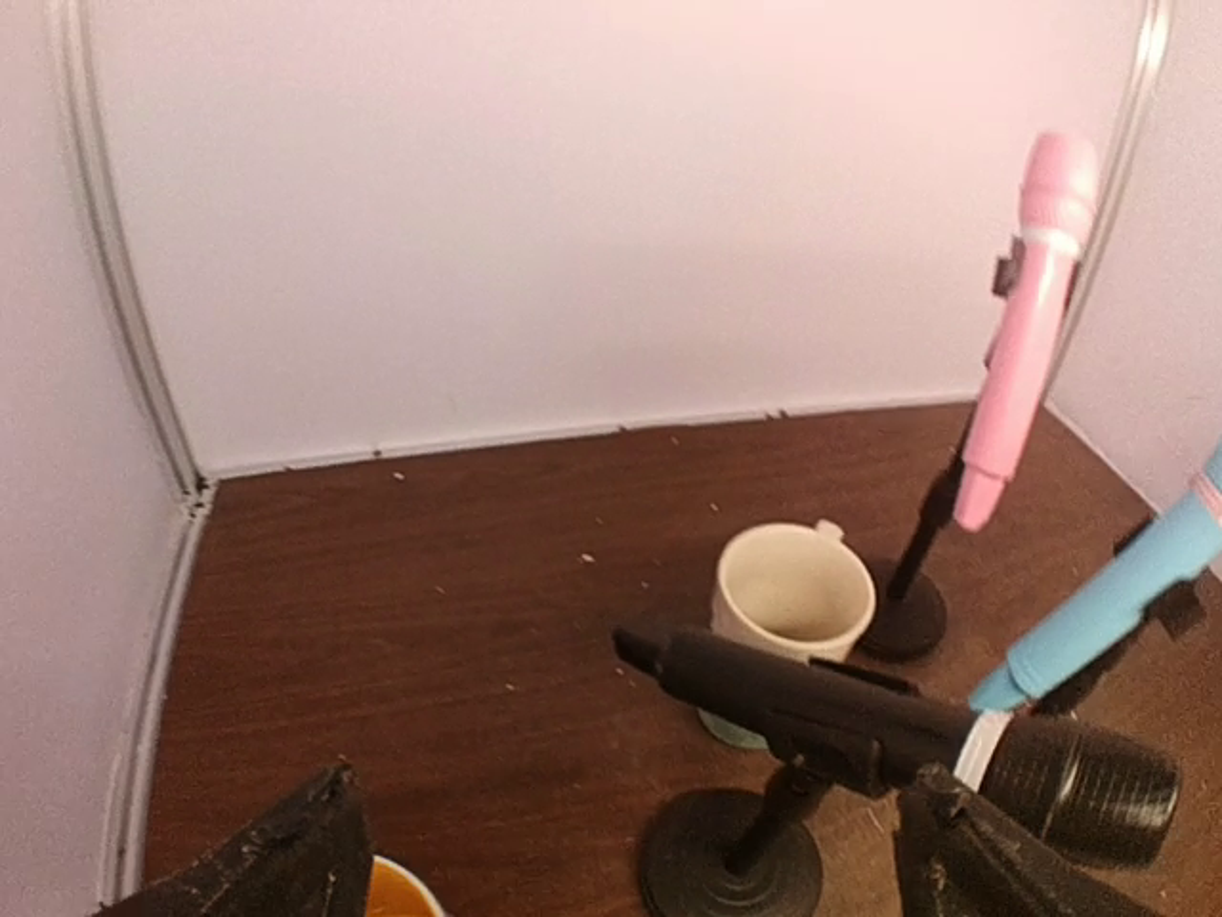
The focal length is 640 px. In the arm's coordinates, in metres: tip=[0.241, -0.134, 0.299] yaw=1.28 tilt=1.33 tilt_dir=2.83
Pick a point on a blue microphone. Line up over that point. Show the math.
Blue microphone: pixel (1177, 545)
Going straight down, the gripper lands: below the image
Offset right in the image ~ 0.250 m
Offset up in the image ~ 0.113 m
Image right, in the arm's axes = (cos(yaw), sin(yaw)) = (cos(1.28), sin(1.28)) = (0.287, 0.958)
Image up, in the arm's axes = (-sin(yaw), cos(yaw)) = (-0.958, 0.287)
Move = offset right * image right + offset up * image up = 0.250 * (0.287, 0.958) + 0.113 * (-0.958, 0.287) = (-0.037, 0.272) m
Goal = tip + move = (0.241, -0.134) + (-0.037, 0.272) = (0.204, 0.138) m
Length of the move = sqrt((-0.037)**2 + 0.272**2) = 0.275 m
Lined up before moving (within 0.02 m)? 0.275 >= 0.02, so no
